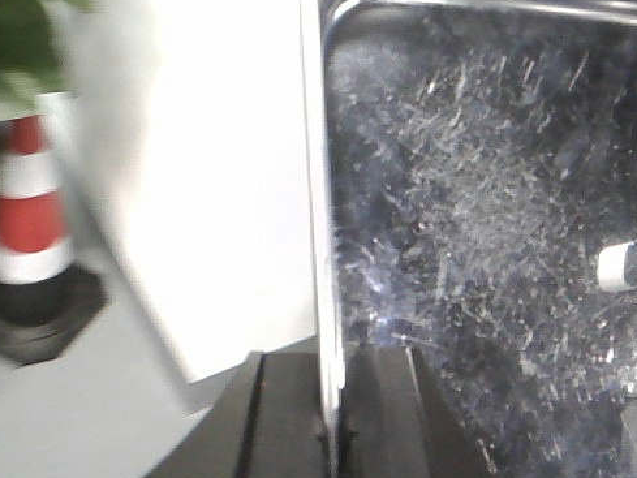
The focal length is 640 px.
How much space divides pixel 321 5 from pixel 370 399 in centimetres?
11.0

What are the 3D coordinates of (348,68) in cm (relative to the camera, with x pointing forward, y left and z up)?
(18.1, -0.8, 4.9)

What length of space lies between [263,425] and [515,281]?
0.351 ft

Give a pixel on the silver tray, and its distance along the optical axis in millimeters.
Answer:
(521, 233), 185 millimeters

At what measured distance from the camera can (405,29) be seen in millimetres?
187

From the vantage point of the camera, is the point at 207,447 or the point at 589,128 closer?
the point at 207,447

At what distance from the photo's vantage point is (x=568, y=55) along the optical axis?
205 mm

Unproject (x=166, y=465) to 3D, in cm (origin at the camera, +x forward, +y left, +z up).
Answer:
(8.0, 1.8, -2.7)

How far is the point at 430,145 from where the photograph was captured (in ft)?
0.60

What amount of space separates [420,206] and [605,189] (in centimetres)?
6.4

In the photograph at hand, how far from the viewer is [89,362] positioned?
3.780 feet

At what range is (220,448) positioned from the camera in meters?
0.09

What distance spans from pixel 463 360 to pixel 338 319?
5.4cm

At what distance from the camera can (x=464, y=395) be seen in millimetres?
169

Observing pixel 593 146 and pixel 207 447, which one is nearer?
pixel 207 447

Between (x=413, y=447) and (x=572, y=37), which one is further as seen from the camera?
(x=572, y=37)

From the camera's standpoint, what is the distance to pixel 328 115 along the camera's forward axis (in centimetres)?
18.1

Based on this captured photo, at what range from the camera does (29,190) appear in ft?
4.40
